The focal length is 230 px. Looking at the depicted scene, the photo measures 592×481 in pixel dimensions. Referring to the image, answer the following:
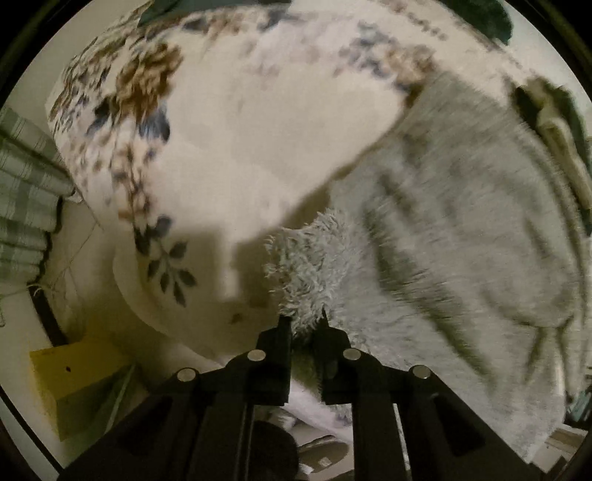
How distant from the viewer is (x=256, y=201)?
15.0 cm

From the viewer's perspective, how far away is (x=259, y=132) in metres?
0.153

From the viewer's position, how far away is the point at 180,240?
0.147 meters

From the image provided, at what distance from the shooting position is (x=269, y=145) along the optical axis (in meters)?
0.152

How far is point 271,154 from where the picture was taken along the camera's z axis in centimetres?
15.2

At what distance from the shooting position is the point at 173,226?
0.481 ft

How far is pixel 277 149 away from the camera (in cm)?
15.3
